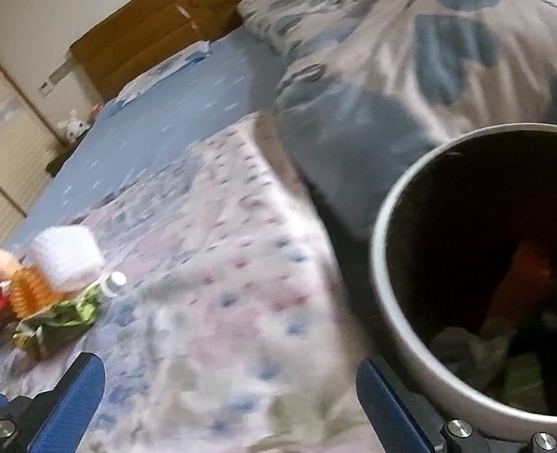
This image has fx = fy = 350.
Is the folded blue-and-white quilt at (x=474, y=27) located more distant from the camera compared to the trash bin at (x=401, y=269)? Yep
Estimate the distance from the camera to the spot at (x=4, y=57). 70.9in
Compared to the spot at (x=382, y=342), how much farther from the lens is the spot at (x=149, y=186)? 10.9in
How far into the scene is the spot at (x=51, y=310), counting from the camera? 10.2in
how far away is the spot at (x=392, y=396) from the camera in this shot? 3.3in
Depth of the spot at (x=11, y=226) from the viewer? 65.1in
